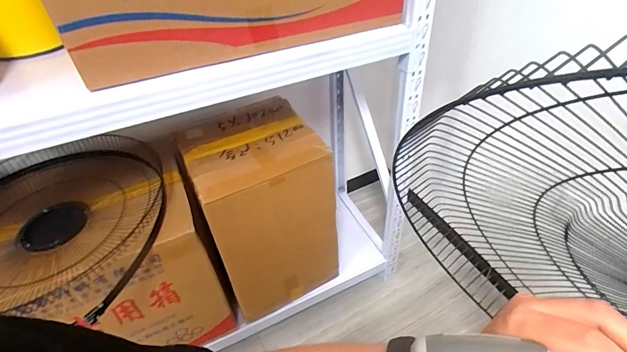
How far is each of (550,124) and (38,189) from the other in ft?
3.802

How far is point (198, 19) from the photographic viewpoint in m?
0.574

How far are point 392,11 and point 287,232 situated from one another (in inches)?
23.46

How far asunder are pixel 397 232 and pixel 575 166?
98.1 cm

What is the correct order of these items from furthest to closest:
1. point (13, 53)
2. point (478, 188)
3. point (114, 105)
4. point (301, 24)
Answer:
point (13, 53) → point (301, 24) → point (114, 105) → point (478, 188)

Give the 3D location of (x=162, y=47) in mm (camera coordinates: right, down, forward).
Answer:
(-242, -206, 583)

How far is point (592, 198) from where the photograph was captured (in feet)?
0.798

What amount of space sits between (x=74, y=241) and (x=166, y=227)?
212mm

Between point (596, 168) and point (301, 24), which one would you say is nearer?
point (596, 168)

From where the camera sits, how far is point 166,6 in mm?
549

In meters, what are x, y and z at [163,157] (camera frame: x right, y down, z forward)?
(-0.401, -0.050, 0.989)

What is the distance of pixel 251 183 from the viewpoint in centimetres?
78.7

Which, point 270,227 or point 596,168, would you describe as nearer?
point 596,168

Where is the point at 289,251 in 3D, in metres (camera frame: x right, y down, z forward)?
(-0.065, 0.209, 1.030)

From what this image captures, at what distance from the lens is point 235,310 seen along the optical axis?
1068 millimetres

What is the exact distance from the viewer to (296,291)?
45.02 inches

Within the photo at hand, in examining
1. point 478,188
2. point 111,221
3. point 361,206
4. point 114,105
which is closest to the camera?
point 478,188

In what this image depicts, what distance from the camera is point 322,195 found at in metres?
0.908

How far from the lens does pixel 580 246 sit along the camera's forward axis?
296 millimetres

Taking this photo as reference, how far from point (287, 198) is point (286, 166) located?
0.089 m

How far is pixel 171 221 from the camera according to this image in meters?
0.822

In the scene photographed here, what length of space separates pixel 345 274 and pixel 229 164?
597 mm

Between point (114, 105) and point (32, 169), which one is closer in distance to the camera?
point (114, 105)
